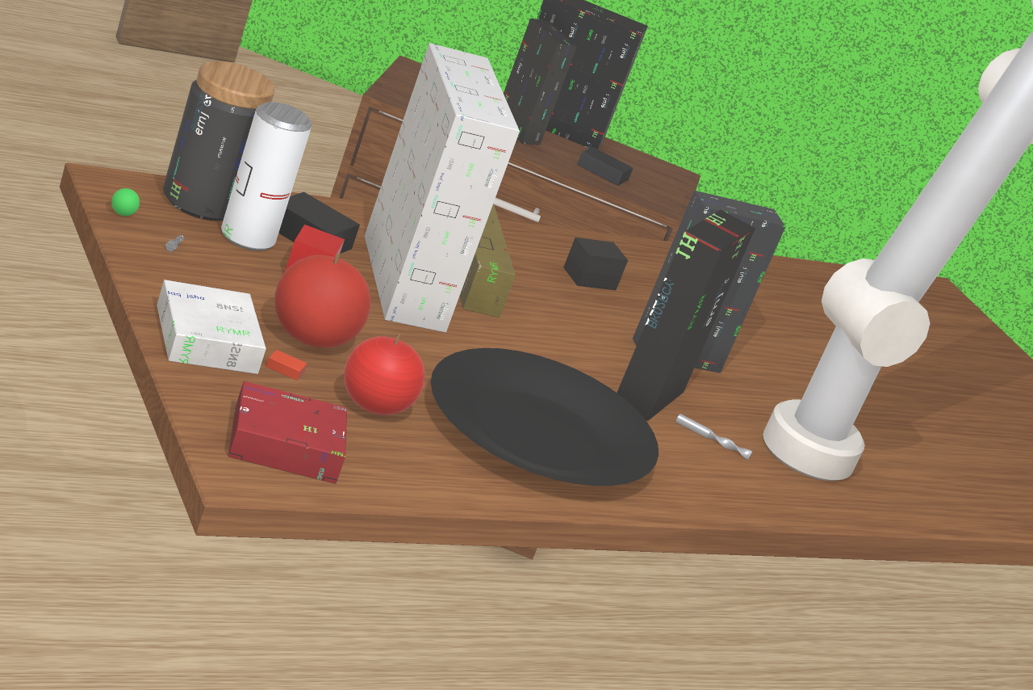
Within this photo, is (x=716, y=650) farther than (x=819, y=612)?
No

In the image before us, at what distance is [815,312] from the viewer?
2125 millimetres

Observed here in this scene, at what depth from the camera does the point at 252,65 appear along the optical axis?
4.666 metres

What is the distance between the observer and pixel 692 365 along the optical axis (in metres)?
1.813

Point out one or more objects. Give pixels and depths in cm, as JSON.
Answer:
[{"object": "block", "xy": [286, 364], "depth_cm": 161.2}, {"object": "jar", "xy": [214, 137], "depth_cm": 177.2}]

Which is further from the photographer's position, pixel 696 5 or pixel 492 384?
pixel 696 5

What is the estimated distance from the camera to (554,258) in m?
2.012

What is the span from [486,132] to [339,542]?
1463 millimetres

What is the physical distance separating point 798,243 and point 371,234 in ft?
9.608

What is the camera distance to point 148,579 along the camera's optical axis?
9.151 feet

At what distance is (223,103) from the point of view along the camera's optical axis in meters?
1.761

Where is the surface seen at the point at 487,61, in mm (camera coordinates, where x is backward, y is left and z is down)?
(-1818, 27, -270)

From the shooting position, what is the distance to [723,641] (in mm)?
3158

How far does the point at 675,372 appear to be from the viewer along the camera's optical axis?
1766mm

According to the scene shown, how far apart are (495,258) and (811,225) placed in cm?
291.6

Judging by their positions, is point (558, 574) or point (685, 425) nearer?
point (685, 425)

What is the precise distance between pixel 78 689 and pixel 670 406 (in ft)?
3.635

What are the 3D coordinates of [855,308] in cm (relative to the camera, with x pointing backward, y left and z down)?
(-171.5, -30.5, -3.3)
